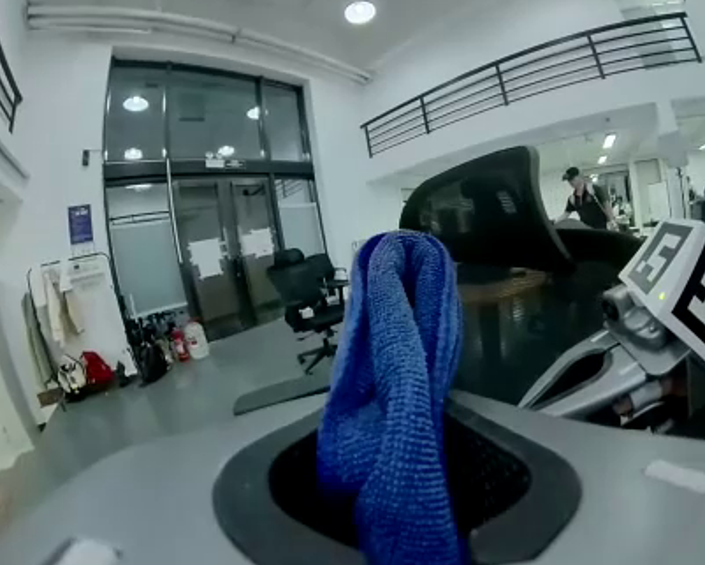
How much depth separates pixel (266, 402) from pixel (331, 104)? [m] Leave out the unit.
4.18

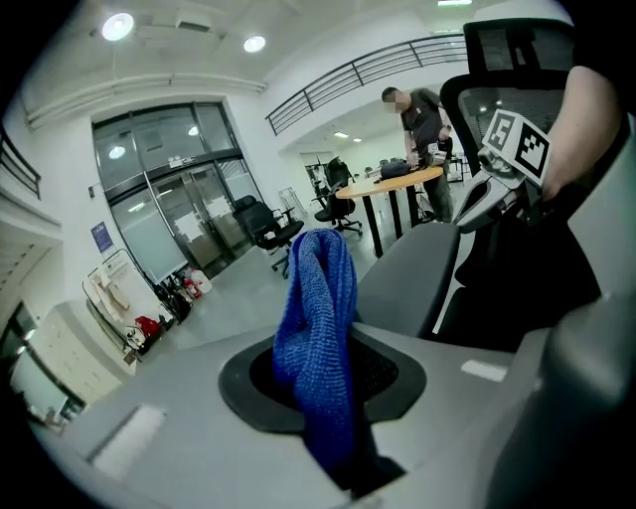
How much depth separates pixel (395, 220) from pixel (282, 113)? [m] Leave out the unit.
1.87

